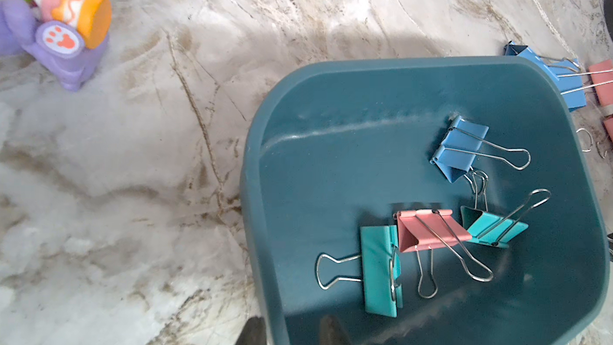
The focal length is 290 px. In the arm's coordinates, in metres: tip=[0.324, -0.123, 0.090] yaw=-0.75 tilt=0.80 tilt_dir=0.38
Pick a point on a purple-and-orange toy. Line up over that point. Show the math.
Purple-and-orange toy: pixel (18, 15)
Where the gripper would land: (291, 325)
Offset right in the image ≈ -0.102 m
Offset up in the image ≈ 0.106 m
Image right, in the arm's axes = (cos(yaw), sin(yaw)) = (cos(-0.75), sin(-0.75)) = (0.732, -0.682)
Image up, in the arm's axes = (-sin(yaw), cos(yaw)) = (0.682, 0.732)
Move = offset right · image right + offset up · image up = -0.102 · (0.732, -0.682) + 0.106 · (0.682, 0.732) = (-0.002, 0.147) m
Target = tip + move = (0.324, -0.123) + (-0.002, 0.147) = (0.322, 0.024) m
Distance to move = √((-0.002)² + 0.147²) = 0.147 m
Already lined up (within 0.02 m)? 0.147 ≥ 0.02, so no
